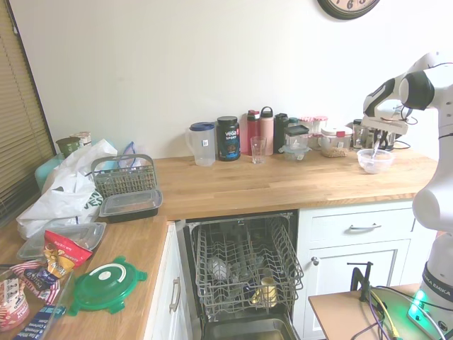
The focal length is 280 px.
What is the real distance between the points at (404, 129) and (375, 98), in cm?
30.8
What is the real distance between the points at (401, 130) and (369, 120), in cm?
14.2
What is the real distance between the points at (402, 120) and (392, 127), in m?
0.061
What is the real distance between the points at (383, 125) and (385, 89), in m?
0.348
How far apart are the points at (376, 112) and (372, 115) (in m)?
0.018
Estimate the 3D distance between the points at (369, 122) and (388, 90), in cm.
36.7
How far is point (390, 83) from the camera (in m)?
0.962
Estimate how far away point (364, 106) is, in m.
1.143
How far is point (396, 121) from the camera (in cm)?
123.1
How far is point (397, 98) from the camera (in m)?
0.969
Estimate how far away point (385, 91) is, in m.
0.984
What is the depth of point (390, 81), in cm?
96.4
